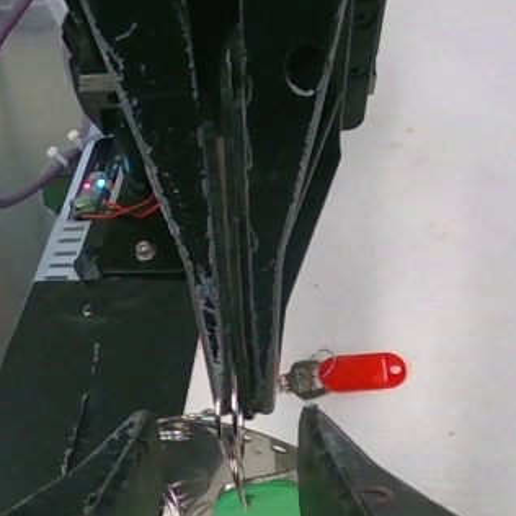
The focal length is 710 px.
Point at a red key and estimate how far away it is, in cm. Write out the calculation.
Location: (369, 369)
Edge pixels: (319, 375), (405, 369)
Span in the image = sqrt((405 - 319)**2 + (375 - 369)**2) = 86 px
Physical span ~ 4.8 cm
Depth = focal length * physical span / span in the image = 710 * 4.8 / 86 = 39.6 cm
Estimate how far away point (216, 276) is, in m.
0.152
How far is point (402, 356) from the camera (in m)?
0.399
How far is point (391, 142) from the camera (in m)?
0.498
